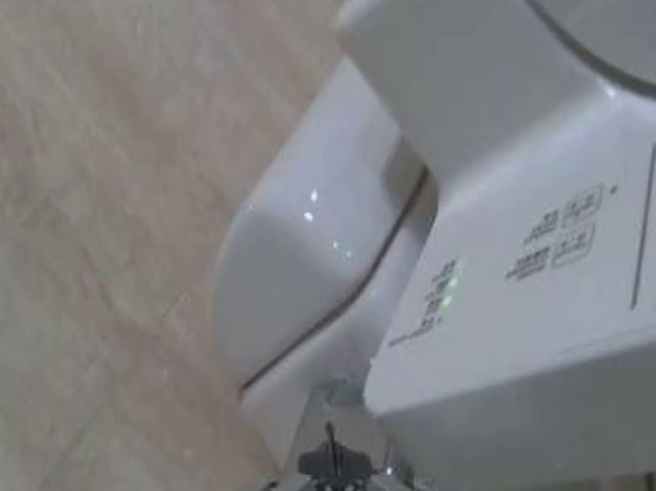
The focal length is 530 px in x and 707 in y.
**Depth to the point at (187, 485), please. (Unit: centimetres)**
34.7 cm

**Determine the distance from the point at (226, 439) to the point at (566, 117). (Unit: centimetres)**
26.5 cm

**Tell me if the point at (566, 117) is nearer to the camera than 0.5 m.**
yep

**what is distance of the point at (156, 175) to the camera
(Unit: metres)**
0.433 m

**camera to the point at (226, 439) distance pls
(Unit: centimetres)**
37.3 cm

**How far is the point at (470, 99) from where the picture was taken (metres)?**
0.263 m

